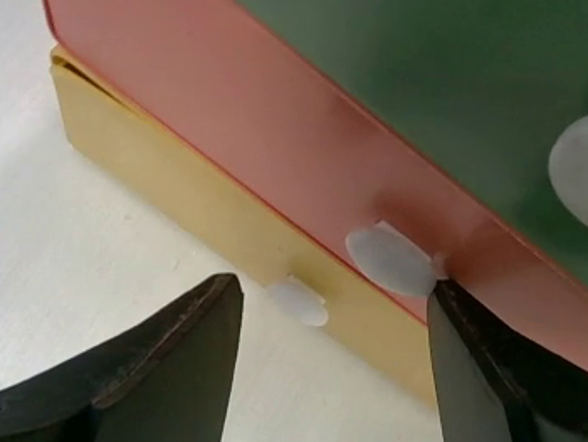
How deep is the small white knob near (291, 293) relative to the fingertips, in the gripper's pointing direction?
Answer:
Something like 3.3 centimetres.
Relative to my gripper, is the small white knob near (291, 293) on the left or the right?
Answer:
left
